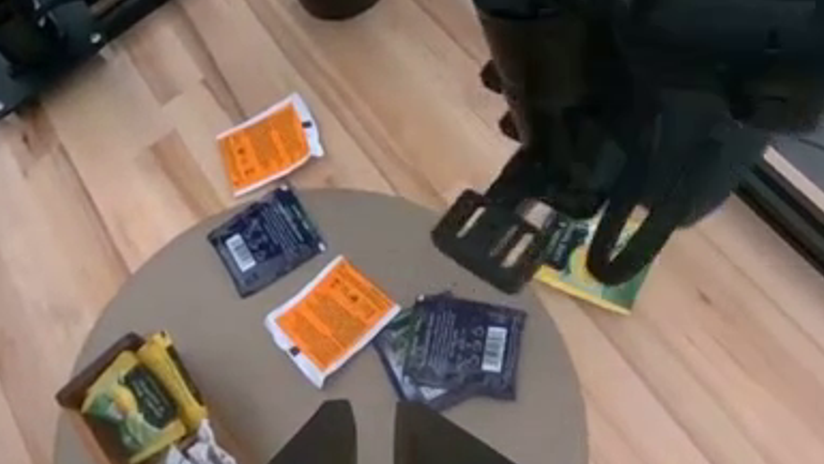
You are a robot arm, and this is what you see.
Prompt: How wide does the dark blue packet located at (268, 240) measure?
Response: 7.4 centimeters

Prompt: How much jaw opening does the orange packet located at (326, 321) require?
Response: 7.9 centimeters

